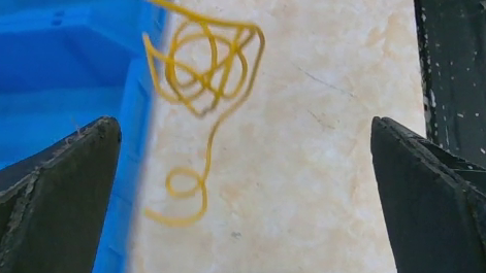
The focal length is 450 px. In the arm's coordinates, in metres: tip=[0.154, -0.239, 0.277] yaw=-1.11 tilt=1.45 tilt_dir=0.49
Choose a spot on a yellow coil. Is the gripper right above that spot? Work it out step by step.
Yellow coil: at (192, 90)
Where the gripper would land: (327, 267)
Gap right in the picture ~ -0.126 m
Gap up in the picture ~ 0.181 m
Picture right, in the arm's axes = (cos(yaw), sin(yaw)) = (cos(-1.11), sin(-1.11)) = (0.445, -0.896)
Picture up, in the arm's axes = (-sin(yaw), cos(yaw)) = (0.896, 0.445)
Move = gap right * picture right + gap up * picture up = -0.126 * (0.445, -0.896) + 0.181 * (0.896, 0.445) = (0.106, 0.193) m
New position = tip + move = (0.154, -0.239) + (0.106, 0.193) = (0.260, -0.046) m
Length of the move = sqrt(0.106**2 + 0.193**2) = 0.220 m
Lined up (within 0.02 m)? 0.220 >= 0.02, so no
